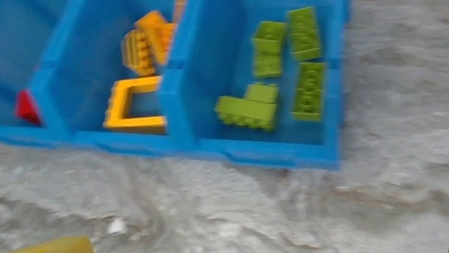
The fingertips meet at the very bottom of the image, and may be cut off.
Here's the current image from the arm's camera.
lateral offset of the green legos from the gripper fingers? Round it. Right: 4cm.
Distance the end effector must still advance to draw even with the green legos? Round it. 31cm.
